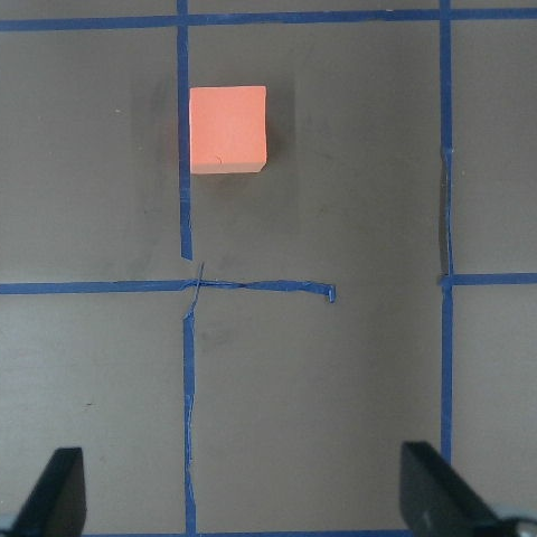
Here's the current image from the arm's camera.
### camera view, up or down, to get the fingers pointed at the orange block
up

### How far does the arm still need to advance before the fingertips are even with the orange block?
27.0 cm

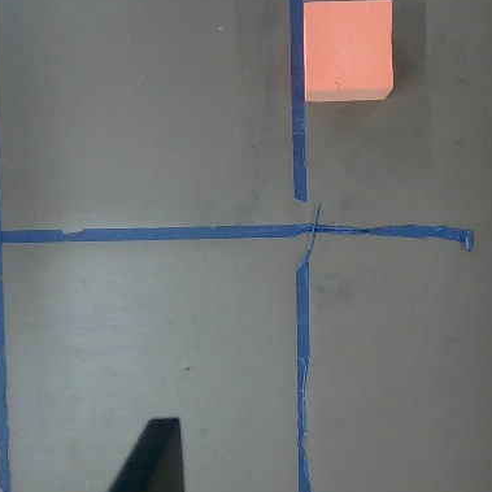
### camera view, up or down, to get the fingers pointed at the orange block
up

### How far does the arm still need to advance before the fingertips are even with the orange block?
27.2 cm

